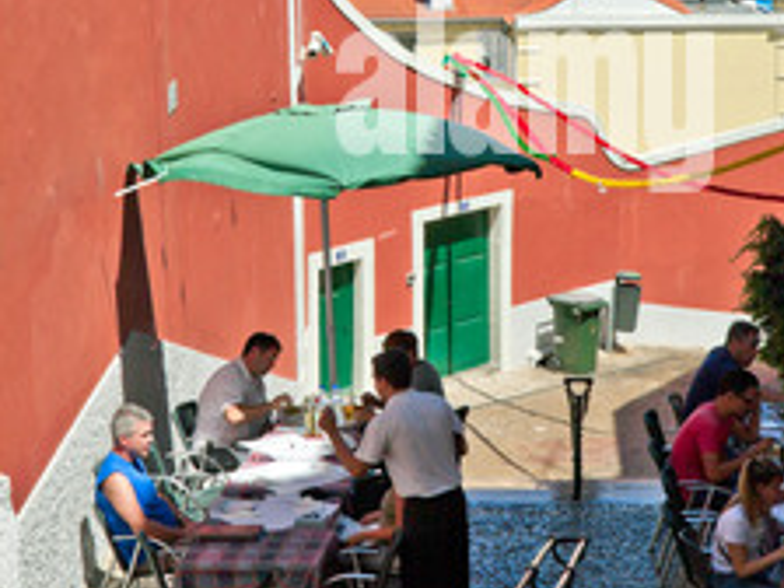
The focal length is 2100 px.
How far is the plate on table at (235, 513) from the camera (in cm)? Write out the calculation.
Opposite edges: (208, 509), (261, 515)
True span: about 20.3 cm
Span in the image = sqrt((261 - 208)^2 + (515 - 509)^2) = 53 px
Distance from the camera = focal length * true span / span in the image = 2100 * 20.3 / 53 = 804.3 cm
